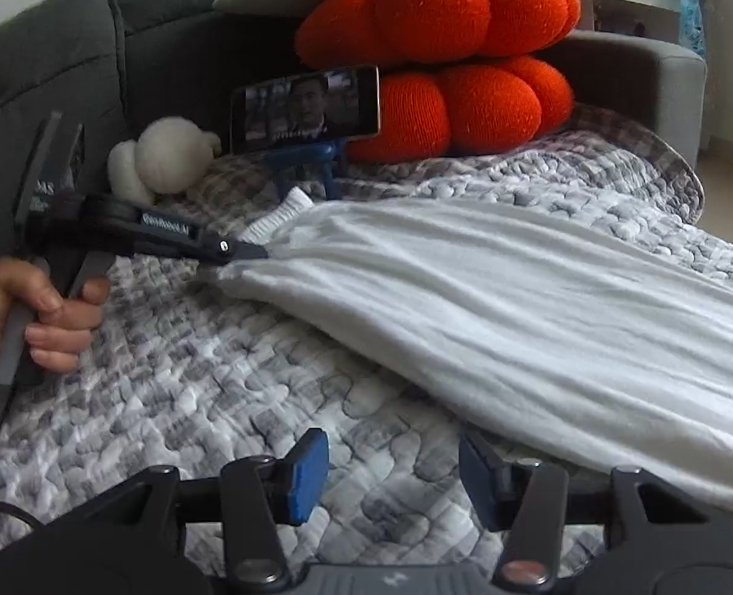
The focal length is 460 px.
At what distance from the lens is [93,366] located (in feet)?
0.960

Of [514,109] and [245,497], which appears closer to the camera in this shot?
[245,497]

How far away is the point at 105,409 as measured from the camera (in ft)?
0.757

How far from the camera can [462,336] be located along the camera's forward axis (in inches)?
8.54

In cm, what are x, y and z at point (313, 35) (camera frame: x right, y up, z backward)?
(-6.4, 30.3, -46.5)

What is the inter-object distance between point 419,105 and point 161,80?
473mm

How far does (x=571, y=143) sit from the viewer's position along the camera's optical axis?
1.579 ft

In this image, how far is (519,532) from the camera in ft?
0.208

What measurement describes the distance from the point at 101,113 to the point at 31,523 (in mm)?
649

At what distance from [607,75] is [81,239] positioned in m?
0.615

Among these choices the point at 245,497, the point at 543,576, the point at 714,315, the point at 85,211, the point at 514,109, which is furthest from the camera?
the point at 514,109

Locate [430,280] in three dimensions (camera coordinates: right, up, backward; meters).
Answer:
(0.036, 0.010, -0.258)

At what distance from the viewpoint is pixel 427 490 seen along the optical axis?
16.1cm

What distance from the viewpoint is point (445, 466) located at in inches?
6.60

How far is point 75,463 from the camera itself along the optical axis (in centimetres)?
19.4

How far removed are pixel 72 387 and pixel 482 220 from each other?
12.30 inches

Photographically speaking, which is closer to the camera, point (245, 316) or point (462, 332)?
point (462, 332)

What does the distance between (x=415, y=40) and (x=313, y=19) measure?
135mm

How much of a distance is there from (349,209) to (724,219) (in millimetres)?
1329

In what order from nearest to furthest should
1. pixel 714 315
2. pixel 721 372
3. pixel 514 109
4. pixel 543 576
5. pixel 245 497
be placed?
1. pixel 543 576
2. pixel 245 497
3. pixel 721 372
4. pixel 714 315
5. pixel 514 109

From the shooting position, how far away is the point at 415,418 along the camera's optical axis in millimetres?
191

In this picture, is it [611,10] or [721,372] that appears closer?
[721,372]

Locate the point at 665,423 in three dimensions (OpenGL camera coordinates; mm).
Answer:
(123, -51, -154)
